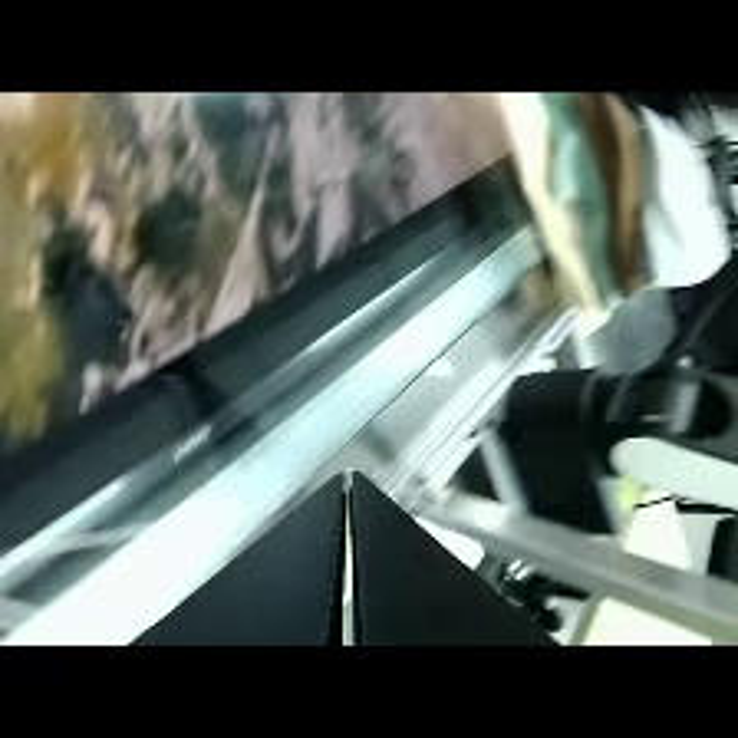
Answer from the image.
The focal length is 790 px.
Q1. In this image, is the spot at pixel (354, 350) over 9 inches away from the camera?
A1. Yes

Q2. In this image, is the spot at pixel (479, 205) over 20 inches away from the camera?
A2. Yes

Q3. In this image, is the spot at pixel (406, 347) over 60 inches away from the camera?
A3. No

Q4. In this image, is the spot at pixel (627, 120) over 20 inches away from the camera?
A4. Yes

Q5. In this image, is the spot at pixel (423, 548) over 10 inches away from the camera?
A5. No

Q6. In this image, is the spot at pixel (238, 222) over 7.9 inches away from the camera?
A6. Yes

